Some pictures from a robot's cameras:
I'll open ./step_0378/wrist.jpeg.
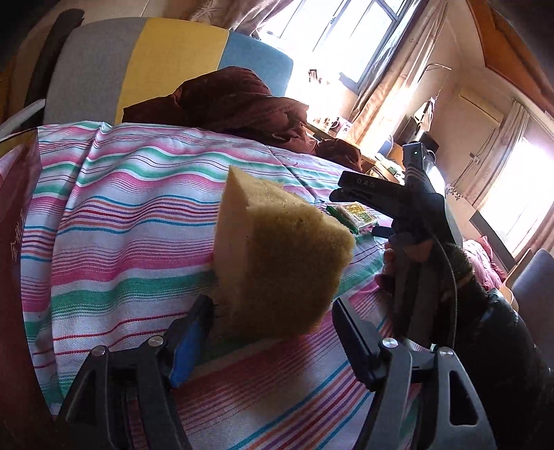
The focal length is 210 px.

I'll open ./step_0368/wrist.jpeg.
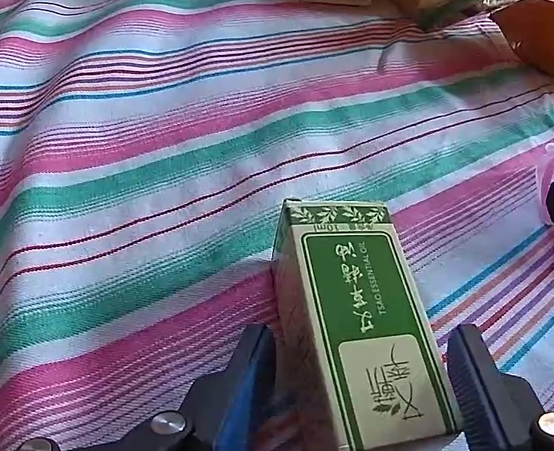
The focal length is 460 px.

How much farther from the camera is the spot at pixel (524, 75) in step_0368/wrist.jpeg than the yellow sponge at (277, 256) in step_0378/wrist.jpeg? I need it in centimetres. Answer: 18.1 centimeters
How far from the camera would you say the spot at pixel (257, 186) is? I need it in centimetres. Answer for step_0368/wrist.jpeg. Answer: 17.3 centimeters
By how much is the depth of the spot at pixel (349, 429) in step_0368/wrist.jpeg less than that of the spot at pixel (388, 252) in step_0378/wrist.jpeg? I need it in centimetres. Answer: 11.0 centimeters
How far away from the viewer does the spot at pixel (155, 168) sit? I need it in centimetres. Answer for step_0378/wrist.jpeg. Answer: 20.0 centimeters
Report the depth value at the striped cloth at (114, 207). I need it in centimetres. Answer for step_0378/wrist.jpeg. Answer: 13.1 centimeters
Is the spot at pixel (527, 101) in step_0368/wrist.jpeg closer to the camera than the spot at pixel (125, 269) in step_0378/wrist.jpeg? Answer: No
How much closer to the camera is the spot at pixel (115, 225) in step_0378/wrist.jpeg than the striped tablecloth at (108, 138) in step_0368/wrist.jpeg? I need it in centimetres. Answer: 5.5 centimeters
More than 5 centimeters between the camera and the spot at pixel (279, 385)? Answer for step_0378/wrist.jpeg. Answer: Yes
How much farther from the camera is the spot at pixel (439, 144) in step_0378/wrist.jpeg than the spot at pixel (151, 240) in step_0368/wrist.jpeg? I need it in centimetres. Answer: 181.9 centimeters
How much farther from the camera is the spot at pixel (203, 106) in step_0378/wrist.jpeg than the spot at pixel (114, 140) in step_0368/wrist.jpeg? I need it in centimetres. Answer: 17.2 centimeters
